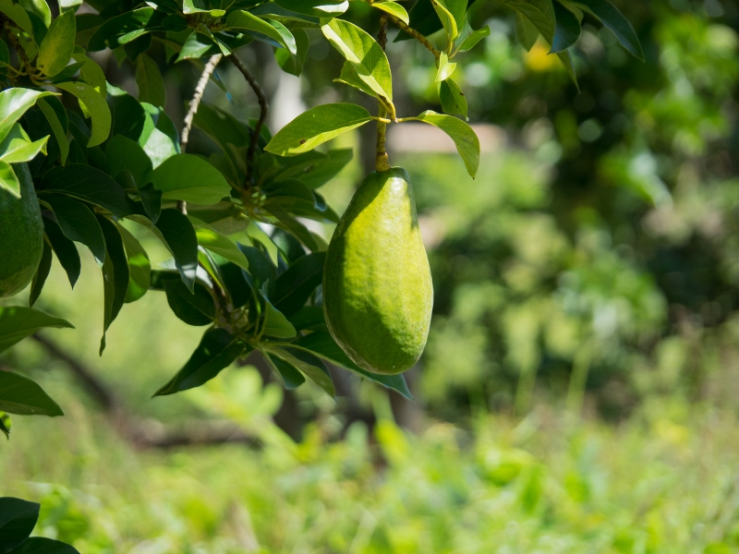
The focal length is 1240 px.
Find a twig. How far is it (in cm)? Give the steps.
Pixel: (194, 111)
Edge pixels: (177, 209), (212, 55)
Apparent size = sqrt((212 - 177)^2 + (209 - 55)^2) = 158 px
True size ≈ 12.4 cm
Distance from the camera = focal length * true size / apparent size = 1240 * 12.4 / 158 = 97.3 cm
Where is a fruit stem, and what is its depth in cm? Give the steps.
Pixel: (382, 109)
Edge pixels: (381, 170), (382, 13)
Apparent size = sqrt((382 - 381)^2 + (170 - 13)^2) = 157 px
True size ≈ 11.2 cm
Distance from the camera = focal length * true size / apparent size = 1240 * 11.2 / 157 = 88.5 cm
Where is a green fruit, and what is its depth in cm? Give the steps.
Pixel: (379, 276)
Edge pixels: (379, 173), (379, 372)
Apparent size = 372 - 173 = 199 px
True size ≈ 14.0 cm
Distance from the camera = focal length * true size / apparent size = 1240 * 14.0 / 199 = 87.2 cm
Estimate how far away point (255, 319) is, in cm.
97.3
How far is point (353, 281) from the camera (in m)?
0.860
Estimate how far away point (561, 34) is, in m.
0.930
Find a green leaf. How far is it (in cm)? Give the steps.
Pixel: (112, 276)
Edge pixels: (101, 354), (114, 224)
Apparent size = sqrt((114 - 101)^2 + (354 - 224)^2) = 131 px
True size ≈ 9.5 cm
Distance from the camera = focal length * true size / apparent size = 1240 * 9.5 / 131 = 89.9 cm
